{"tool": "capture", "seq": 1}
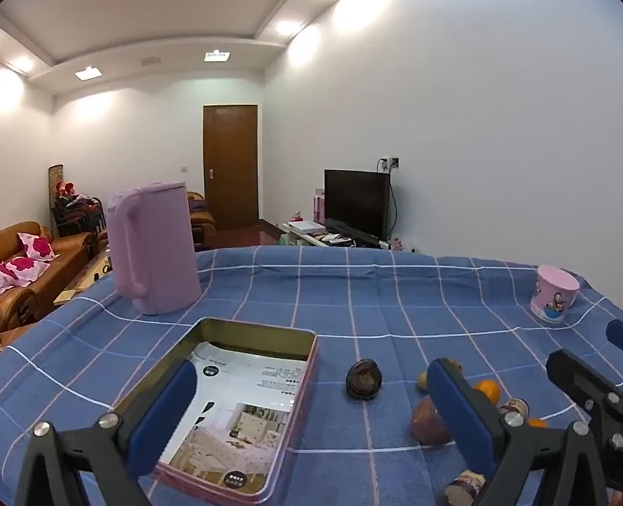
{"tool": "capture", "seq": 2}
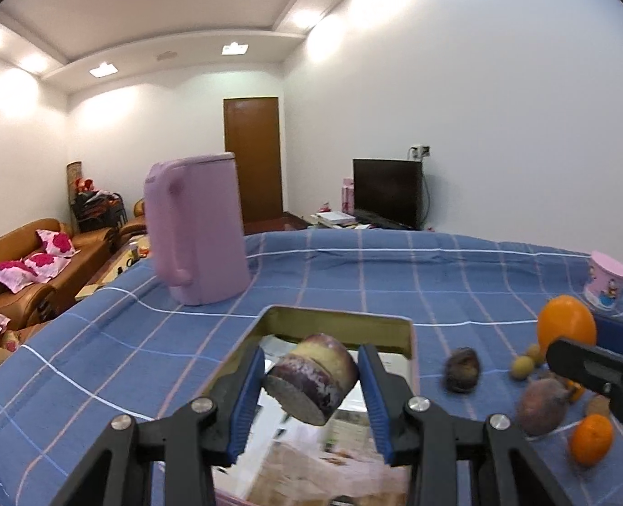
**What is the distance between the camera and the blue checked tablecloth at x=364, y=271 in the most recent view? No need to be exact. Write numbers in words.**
Forty-five centimetres

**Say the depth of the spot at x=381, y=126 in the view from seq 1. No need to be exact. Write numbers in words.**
One hundred seventy-nine centimetres

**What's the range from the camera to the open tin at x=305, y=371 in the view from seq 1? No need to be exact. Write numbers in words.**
Twenty-four centimetres

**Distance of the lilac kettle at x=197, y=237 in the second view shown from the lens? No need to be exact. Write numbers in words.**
Thirty-six centimetres

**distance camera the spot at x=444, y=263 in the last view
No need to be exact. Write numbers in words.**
Forty-four centimetres

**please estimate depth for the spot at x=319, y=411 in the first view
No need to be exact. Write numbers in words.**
Twenty-four centimetres

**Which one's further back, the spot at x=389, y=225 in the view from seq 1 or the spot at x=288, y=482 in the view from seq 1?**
The spot at x=389, y=225 in the view from seq 1

